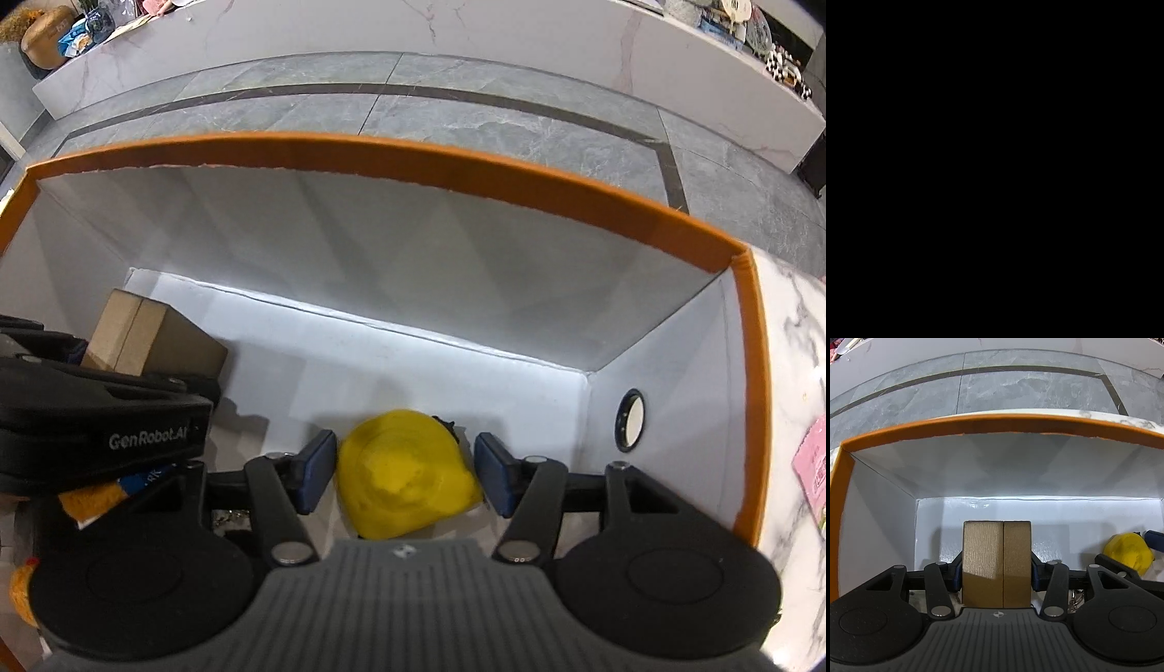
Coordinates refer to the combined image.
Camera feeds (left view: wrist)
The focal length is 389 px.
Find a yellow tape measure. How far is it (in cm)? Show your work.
Location: (405, 477)
Opposite edges: (338, 496), (460, 448)
Span in the image = sqrt((460 - 338)^2 + (496 - 448)^2) = 131 px
Real span: about 4.6 cm
Distance from the camera = focal length * real span / span in the image = 389 * 4.6 / 131 = 13.7 cm
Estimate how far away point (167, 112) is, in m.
0.93
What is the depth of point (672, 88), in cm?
73.0
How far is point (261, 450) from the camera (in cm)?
17.2
